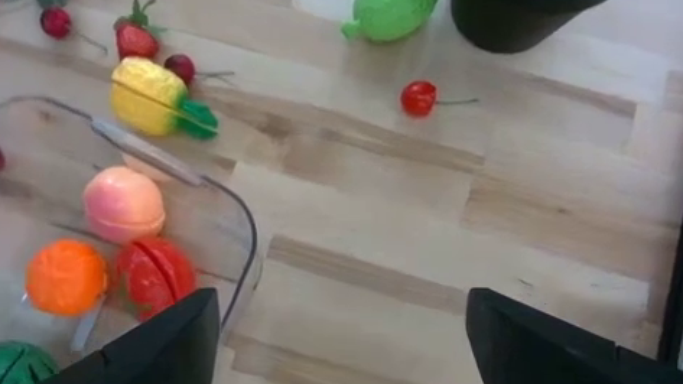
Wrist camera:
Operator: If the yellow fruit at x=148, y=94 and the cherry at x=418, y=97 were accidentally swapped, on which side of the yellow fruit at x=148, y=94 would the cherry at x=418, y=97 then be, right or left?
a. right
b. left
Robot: b.
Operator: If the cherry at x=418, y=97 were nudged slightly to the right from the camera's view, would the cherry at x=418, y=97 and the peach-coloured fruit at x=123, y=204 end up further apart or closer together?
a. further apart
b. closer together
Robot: a.
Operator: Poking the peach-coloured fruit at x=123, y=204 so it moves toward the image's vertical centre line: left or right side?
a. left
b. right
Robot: a.
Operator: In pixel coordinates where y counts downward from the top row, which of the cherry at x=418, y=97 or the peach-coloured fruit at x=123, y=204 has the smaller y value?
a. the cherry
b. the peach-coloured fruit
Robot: a.
